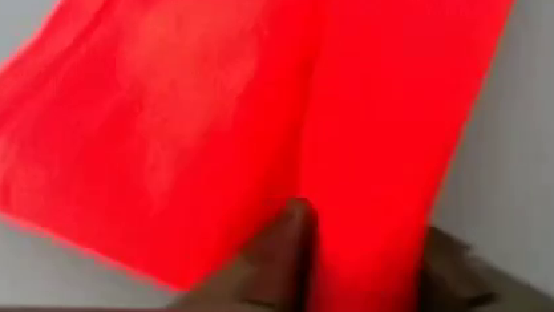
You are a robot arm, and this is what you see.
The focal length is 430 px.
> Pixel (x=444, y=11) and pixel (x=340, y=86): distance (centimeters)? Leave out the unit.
3.3
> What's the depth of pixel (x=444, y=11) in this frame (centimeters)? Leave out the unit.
10.7
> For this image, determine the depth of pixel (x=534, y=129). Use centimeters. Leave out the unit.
10.9
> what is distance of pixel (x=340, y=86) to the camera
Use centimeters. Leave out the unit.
11.1
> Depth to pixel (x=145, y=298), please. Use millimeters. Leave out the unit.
117
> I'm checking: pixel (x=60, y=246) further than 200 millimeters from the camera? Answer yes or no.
No
